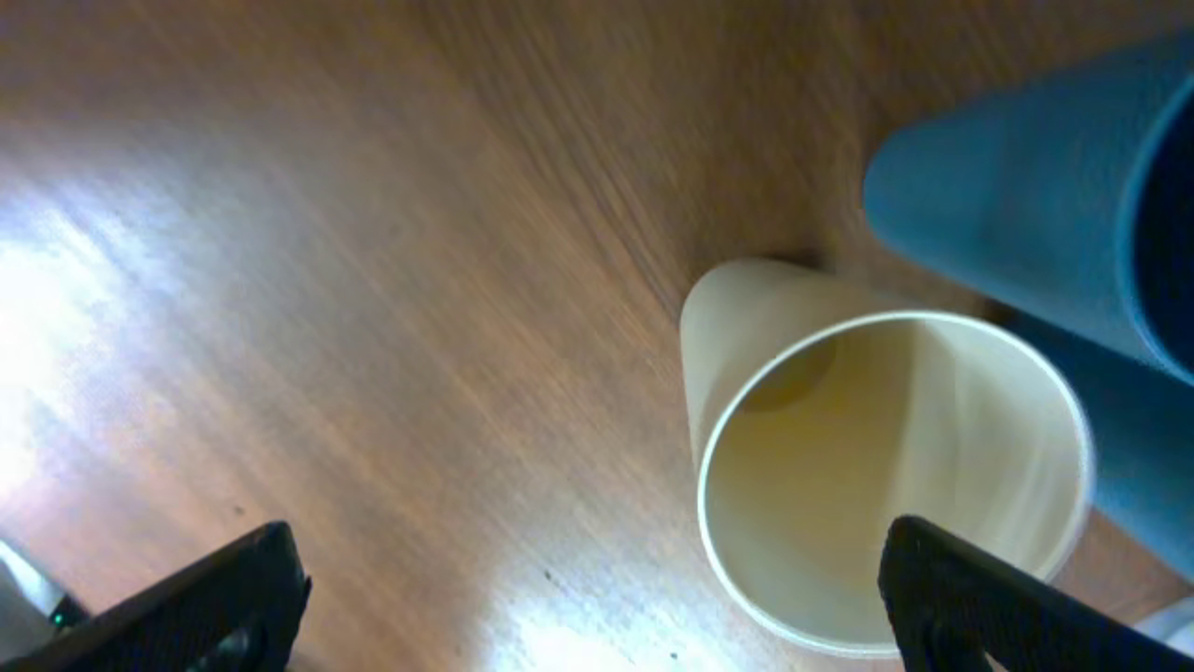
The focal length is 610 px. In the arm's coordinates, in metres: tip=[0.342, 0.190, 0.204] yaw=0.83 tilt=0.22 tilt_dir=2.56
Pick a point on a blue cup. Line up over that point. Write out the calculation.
Blue cup: pixel (1030, 189)
Where the gripper would land: (612, 303)
Offset right in the picture: about 0.109 m
Offset up in the picture: about 0.057 m
Picture right, in the arm's axes = (cos(yaw), sin(yaw)) = (cos(0.83), sin(0.83)) = (0.675, 0.738)
Picture up, in the arm's axes = (-sin(yaw), cos(yaw)) = (-0.738, 0.675)
Move = offset right * picture right + offset up * picture up = 0.109 * (0.675, 0.738) + 0.057 * (-0.738, 0.675) = (0.032, 0.119) m
New position = tip + move = (0.342, 0.190) + (0.032, 0.119) = (0.374, 0.309) m
Distance to move = sqrt(0.032^2 + 0.119^2) = 0.123 m
Lined up to begin with (within 0.02 m)? 0.123 >= 0.02, so no
